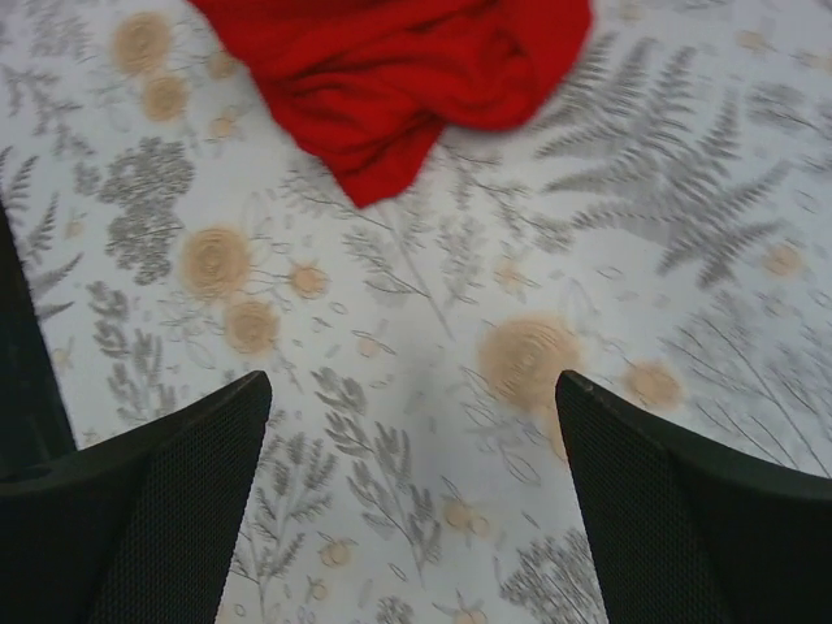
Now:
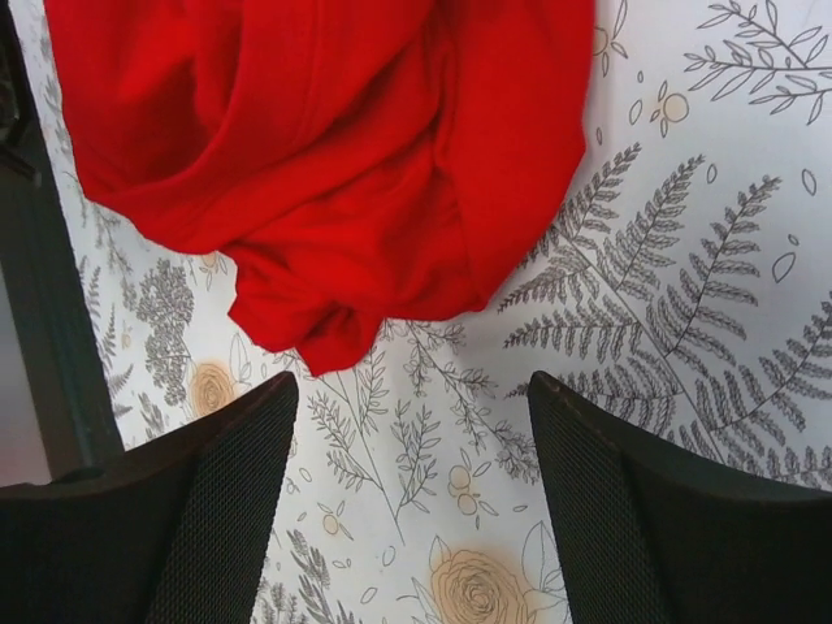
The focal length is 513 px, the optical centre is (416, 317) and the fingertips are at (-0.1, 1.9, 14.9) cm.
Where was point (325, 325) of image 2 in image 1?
[385, 152]
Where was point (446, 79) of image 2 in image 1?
out of view
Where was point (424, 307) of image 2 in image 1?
[492, 114]
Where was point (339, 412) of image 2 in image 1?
[381, 240]
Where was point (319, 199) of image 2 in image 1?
[417, 29]
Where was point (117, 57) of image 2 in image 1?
out of view
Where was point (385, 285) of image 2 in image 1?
[476, 89]
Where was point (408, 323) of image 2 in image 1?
[454, 152]
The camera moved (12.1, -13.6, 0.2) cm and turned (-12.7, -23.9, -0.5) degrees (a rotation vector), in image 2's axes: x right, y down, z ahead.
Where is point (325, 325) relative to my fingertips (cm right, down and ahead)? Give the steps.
Match in image 1: (385, 152)
Lens distortion: small
With the camera's turn undone = (385, 152) rotated by (12.7, 23.9, 0.5) degrees = (620, -4)
Parallax in y = -4 - 325 = -329 px
Pixels from centre = -4 - 317 = -321 px
Depth = (focal length * move down - pixels from centre * move ahead) / parallax = (513 * (-13.6) - (-321) * 0.2) / (-329) = (-6976.8 - (-64.2)) / (-329) = -6912.6 / (-329) = 21.0 cm
Right of the camera = (x - centre x) * depth / focal length = (325 - 416) * 21.0 / 513 = -3.7 cm
Down from the camera = (y - centre y) * depth / focal length = (325 - 317) * 21.0 / 513 = 0.3 cm
Offset = (right, down, depth) - fingertips = (-3.7, 0.3, 21.0) - (-0.1, 1.9, 14.9) = (-3.6, -1.6, 6.1) cm
Between the fingers? no
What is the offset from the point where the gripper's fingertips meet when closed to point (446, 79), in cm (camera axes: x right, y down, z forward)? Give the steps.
Match in image 1: out of view, so can't triangulate
Estimated depth ~ 15.4 cm
Right of the camera = (x - centre x) * depth / focal length = (446 - 416) * 15.4 / 513 = 0.9 cm
Down from the camera = (y - centre y) * depth / focal length = (79 - 317) * 15.4 / 513 = -7.1 cm
Offset = (right, down, depth) - fingertips = (0.9, -7.1, 15.4) - (-0.1, 1.9, 14.9) = (1.0, -9.0, 0.5) cm
Between the fingers? no
